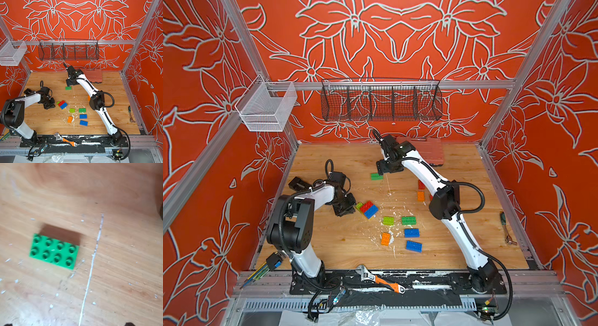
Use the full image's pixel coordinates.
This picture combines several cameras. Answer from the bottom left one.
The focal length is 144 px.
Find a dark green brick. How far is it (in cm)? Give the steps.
Pixel: (54, 251)
Edge pixels: (31, 245), (76, 258)
Span in the image = sqrt((76 - 31)^2 + (258 - 245)^2) = 47 px
Actual span ≈ 6.3 cm
Distance = focal length * actual span / span in the image = 144 * 6.3 / 47 = 19.3 cm
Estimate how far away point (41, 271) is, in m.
0.215
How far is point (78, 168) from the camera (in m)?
0.204
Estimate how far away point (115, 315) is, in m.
0.203
